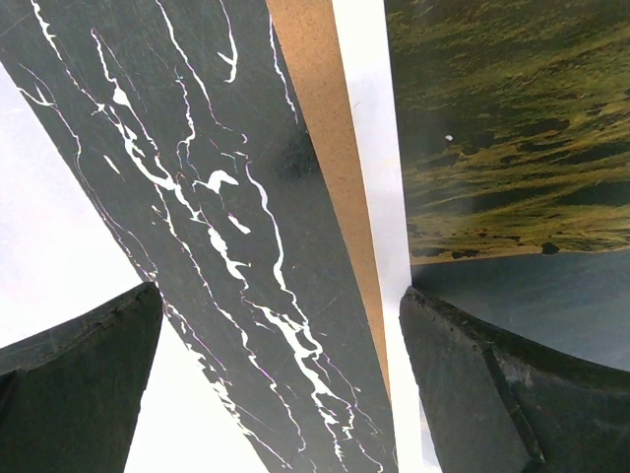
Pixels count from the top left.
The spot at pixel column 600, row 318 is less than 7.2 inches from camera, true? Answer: Yep.
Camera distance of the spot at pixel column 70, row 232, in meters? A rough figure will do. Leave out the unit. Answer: 0.24
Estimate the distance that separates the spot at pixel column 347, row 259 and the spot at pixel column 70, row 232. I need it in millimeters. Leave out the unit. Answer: 175
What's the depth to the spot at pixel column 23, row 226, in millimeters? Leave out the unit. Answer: 224
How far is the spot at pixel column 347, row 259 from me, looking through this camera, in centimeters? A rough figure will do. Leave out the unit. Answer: 16
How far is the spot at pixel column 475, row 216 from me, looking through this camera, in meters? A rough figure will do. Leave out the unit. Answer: 0.12
